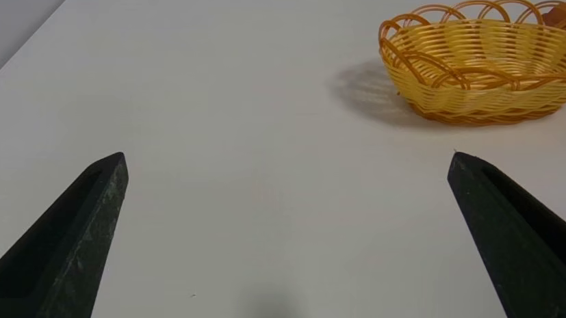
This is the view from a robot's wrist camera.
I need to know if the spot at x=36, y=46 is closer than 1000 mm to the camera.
yes
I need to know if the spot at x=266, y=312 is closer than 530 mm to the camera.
yes
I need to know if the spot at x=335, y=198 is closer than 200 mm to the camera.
no
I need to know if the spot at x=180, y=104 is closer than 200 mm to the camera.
no
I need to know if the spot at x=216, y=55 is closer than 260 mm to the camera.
no
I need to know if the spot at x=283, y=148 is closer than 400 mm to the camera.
yes
